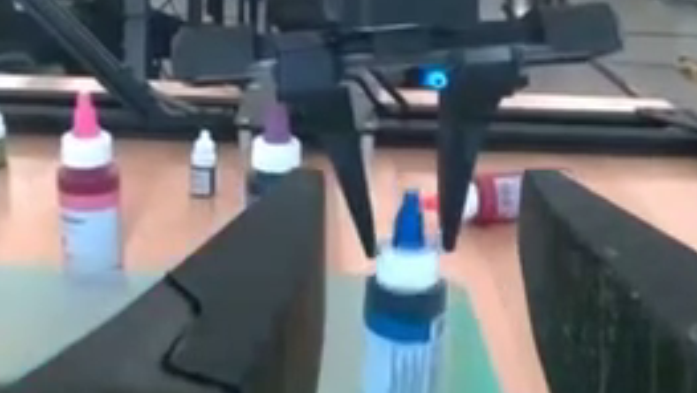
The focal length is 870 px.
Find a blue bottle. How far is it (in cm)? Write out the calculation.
Location: (404, 304)
Edges: (366, 324), (442, 328)
Span in pixels = sqrt((442 - 366)^2 + (328 - 324)^2) = 76 px
True span: about 3.3 cm
Depth = focal length * true span / span in pixels = 870 * 3.3 / 76 = 37.8 cm
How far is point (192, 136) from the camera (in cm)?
76.3
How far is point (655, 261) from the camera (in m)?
0.079
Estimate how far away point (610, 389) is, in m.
0.084
